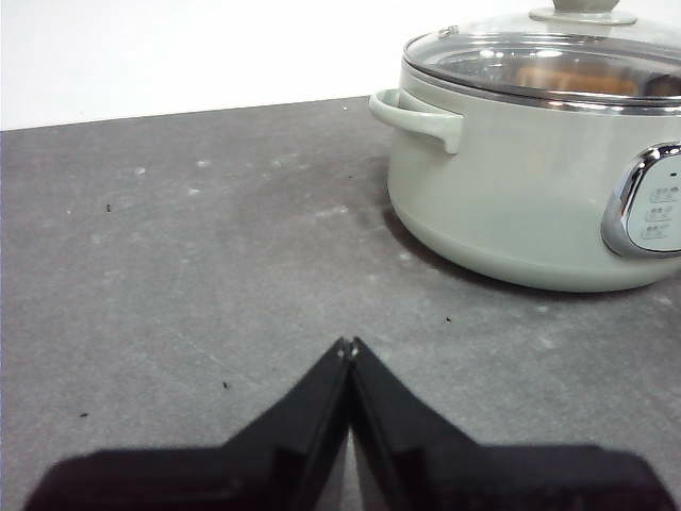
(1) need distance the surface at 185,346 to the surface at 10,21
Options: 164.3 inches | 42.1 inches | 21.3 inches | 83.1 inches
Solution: 21.3 inches
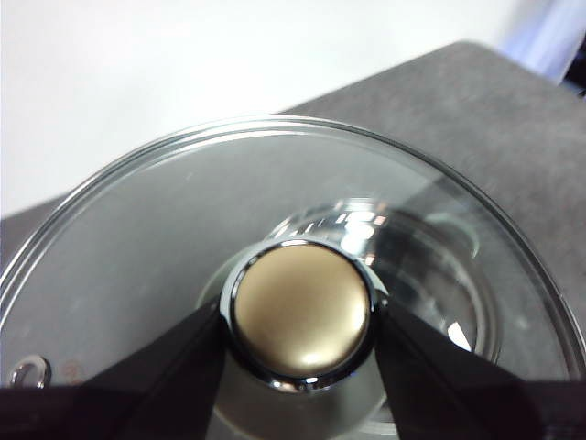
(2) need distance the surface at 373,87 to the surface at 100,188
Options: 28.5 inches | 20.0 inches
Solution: 28.5 inches
